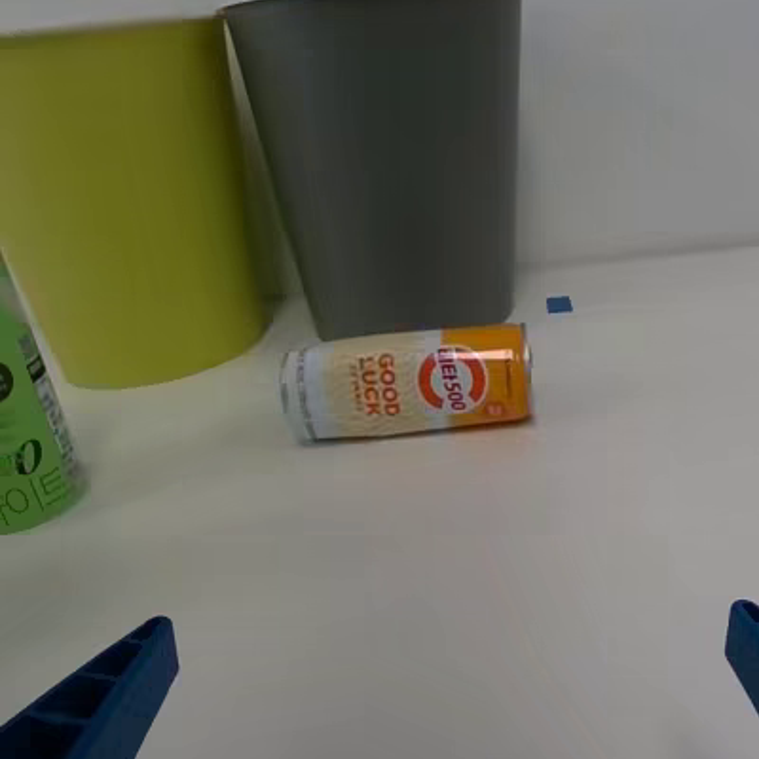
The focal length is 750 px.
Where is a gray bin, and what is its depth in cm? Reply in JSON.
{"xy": [389, 150], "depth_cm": 46.2}
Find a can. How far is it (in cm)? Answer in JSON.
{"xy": [370, 386], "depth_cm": 39.3}
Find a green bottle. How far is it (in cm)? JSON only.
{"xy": [38, 471], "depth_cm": 36.7}
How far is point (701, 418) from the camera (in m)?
0.40
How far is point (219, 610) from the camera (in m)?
0.30
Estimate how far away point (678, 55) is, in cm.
59.2
